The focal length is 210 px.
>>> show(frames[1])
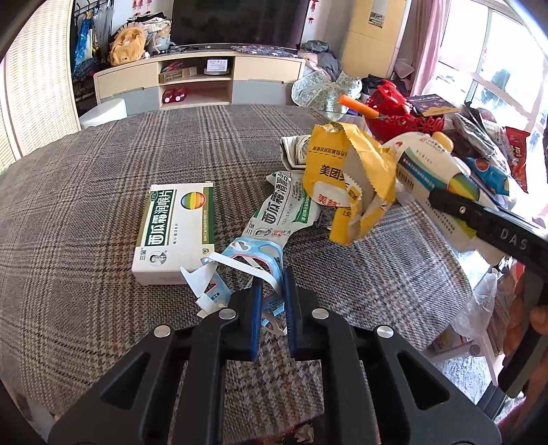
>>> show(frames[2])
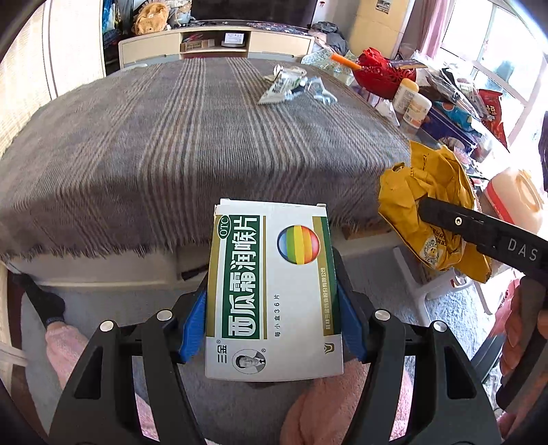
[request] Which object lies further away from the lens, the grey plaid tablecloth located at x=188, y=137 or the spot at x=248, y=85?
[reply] the spot at x=248, y=85
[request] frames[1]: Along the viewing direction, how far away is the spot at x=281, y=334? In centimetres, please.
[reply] ~13.1 cm
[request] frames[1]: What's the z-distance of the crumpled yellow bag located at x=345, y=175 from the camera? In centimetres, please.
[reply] ~15.5 cm
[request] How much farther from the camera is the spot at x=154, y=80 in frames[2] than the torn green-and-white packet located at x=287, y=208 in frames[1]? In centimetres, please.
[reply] 13.4 cm
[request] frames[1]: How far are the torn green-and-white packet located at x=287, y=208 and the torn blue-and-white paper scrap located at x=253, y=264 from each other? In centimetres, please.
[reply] ~8.9 cm
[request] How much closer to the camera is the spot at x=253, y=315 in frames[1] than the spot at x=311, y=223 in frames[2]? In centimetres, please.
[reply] 3.7 cm
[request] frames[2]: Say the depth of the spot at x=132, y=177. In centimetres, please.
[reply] ~16.7 cm
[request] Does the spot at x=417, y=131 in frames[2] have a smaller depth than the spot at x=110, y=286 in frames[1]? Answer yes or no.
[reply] no
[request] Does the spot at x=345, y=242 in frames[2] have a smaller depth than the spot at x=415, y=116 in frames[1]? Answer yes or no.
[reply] no
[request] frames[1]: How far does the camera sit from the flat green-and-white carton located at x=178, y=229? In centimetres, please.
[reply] ~15.5 cm
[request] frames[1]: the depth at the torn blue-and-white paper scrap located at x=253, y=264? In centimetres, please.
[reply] ~10.8 cm
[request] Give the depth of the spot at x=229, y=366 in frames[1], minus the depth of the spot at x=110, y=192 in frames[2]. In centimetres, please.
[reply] -4.9 cm
